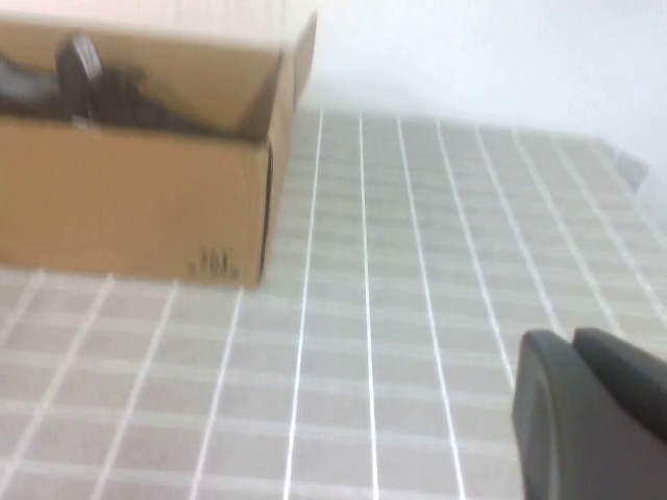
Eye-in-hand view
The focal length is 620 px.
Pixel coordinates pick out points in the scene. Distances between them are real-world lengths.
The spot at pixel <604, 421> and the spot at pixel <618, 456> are one centimetre apart.
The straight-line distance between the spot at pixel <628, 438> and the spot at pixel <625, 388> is two centimetres.
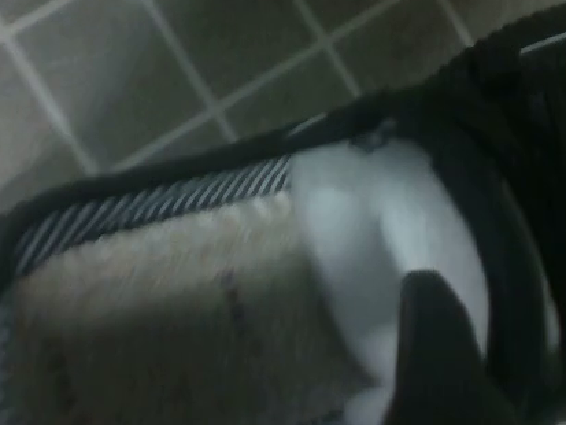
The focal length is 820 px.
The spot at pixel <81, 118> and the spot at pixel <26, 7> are four centimetres apart.
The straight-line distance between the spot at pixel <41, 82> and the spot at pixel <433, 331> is eighteen centimetres.
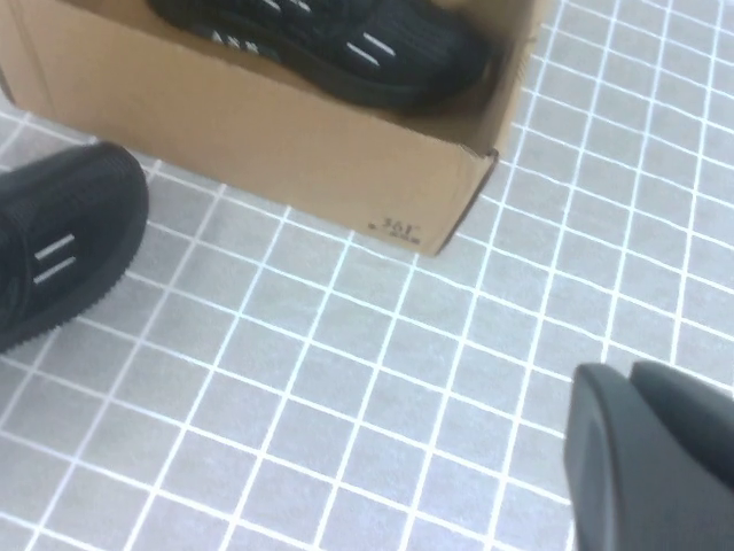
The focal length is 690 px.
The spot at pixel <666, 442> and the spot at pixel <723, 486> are one centimetre apart.
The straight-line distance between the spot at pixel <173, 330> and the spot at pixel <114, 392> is six centimetres.
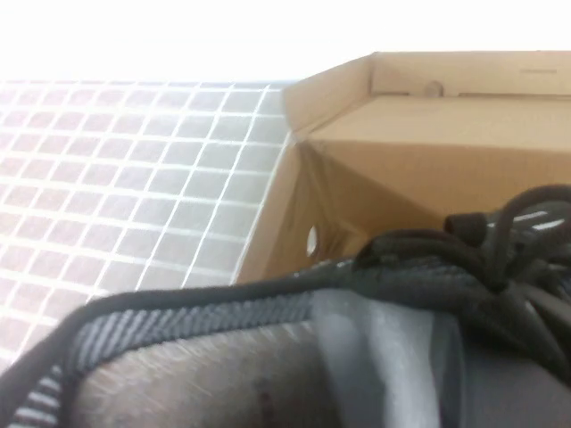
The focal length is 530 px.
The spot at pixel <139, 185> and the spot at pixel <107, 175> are six centimetres apart.
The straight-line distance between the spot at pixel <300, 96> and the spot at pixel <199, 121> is twenty-nine centimetres.
